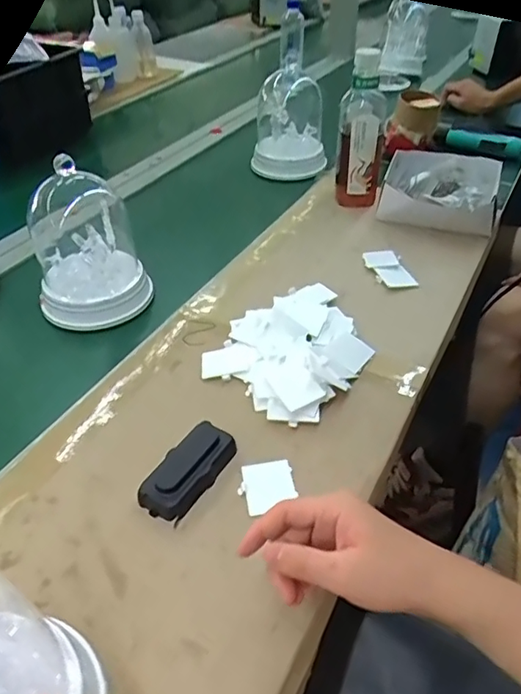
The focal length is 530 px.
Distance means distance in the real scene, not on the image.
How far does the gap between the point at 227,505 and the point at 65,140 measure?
1108 millimetres

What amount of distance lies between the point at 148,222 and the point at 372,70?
1.884 feet

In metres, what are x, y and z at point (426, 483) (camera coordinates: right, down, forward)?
(0.336, 0.277, 1.073)

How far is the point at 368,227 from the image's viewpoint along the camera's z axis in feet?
3.01

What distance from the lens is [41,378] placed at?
2.808 feet

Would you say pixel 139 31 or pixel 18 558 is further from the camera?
pixel 139 31

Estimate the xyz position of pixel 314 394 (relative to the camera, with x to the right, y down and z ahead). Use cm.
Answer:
(5.9, 5.2, 58.0)

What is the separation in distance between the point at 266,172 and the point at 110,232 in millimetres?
502

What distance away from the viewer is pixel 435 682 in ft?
1.62

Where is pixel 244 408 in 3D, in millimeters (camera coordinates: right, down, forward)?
(-18, 70, 598)

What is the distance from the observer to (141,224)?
3.901 ft

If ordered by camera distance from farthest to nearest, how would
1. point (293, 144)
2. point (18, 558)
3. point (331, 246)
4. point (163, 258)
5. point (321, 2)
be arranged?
point (321, 2)
point (163, 258)
point (293, 144)
point (331, 246)
point (18, 558)

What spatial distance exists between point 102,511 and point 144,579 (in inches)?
3.32

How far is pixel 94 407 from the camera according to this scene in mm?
609

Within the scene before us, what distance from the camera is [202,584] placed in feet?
1.46

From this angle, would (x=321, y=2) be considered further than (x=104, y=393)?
Yes

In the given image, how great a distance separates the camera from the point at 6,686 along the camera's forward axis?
0.34 metres

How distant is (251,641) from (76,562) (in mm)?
170

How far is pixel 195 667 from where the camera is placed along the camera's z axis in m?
0.40

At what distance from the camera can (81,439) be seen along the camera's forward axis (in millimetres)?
572

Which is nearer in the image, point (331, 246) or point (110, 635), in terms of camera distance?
point (110, 635)

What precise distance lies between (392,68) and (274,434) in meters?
1.44

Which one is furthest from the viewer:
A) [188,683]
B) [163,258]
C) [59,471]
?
[163,258]
